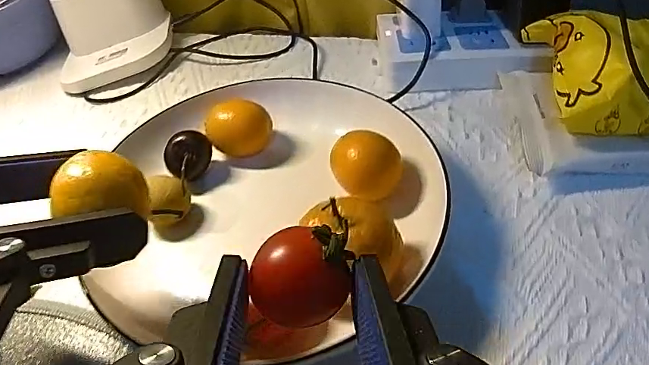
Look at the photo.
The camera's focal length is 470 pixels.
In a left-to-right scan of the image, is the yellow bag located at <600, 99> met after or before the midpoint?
after

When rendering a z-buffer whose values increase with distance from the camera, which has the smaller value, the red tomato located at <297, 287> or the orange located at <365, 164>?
the red tomato

